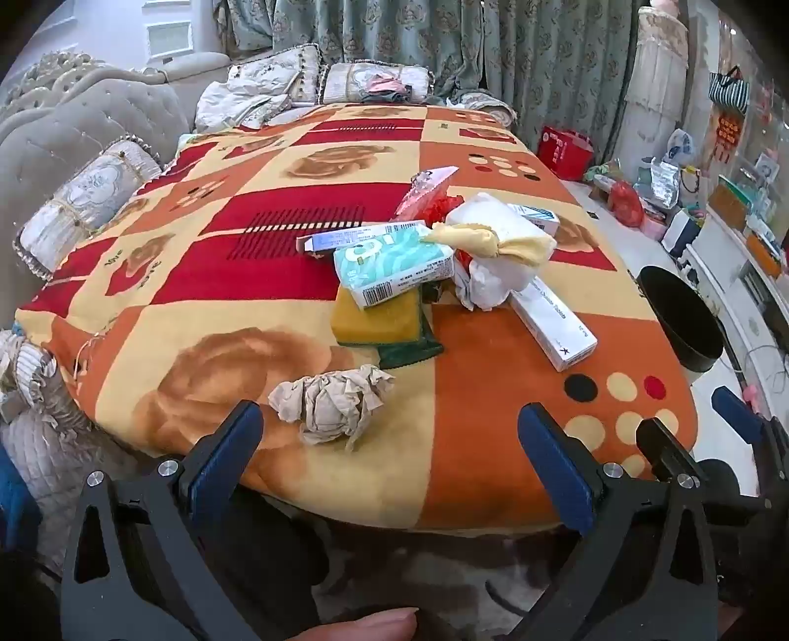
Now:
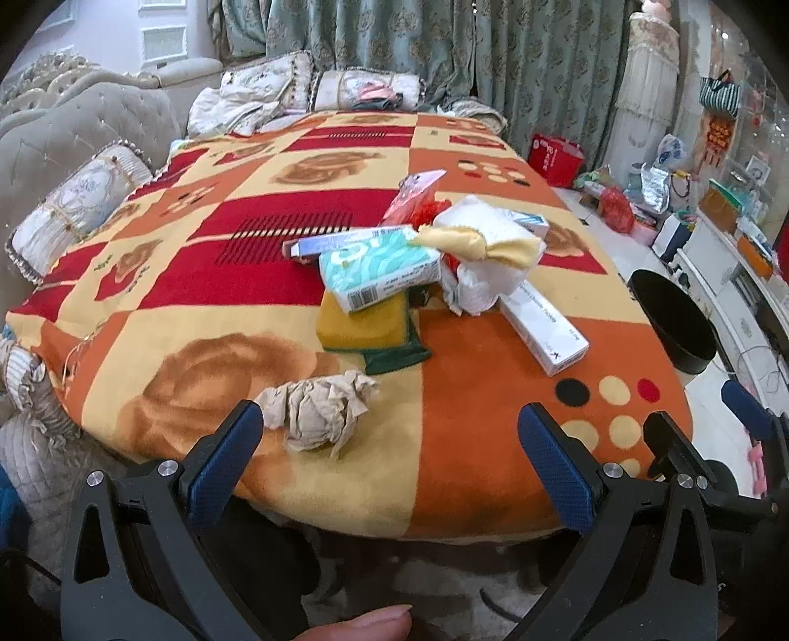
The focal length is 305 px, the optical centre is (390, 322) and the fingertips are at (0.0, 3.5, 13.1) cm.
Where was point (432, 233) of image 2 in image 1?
[445, 230]
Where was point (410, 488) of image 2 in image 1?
[421, 481]
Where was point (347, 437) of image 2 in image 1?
[362, 430]
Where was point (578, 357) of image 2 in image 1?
[587, 354]
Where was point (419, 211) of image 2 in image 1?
[432, 206]
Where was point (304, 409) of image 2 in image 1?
[320, 402]
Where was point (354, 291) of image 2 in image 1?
[370, 287]
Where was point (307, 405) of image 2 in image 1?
[323, 399]
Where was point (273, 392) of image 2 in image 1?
[290, 386]
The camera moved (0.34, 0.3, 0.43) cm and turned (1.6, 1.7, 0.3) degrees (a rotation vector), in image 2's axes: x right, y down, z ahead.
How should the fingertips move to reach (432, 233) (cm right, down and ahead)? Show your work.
Same point in image 1: (445, 230)
Lens distortion: small
With the camera's turn undone = (445, 230) rotated by (-1.6, -1.7, -0.3) degrees = (435, 239)
Disparity in y = 239 − 233 = 6 px, too small to triangulate
Depth ≈ 20.5 cm
Right of the camera ≈ 2.9 cm
Down from the camera ≈ -6.2 cm
Offset = (right, down, depth) − fingertips = (2.9, -6.2, 20.5) − (0.0, 3.5, 13.1) = (2.9, -9.7, 7.4) cm
Between the fingers? no
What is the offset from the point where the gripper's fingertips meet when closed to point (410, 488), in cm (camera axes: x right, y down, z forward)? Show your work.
Same point in image 1: (421, 481)
Lens distortion: too large to triangulate
Depth ≈ 17.2 cm
Right of the camera ≈ 1.3 cm
Down from the camera ≈ 10.5 cm
Offset = (right, down, depth) − fingertips = (1.3, 10.5, 17.2) − (0.0, 3.5, 13.1) = (1.3, 7.0, 4.1) cm
Between the fingers? no
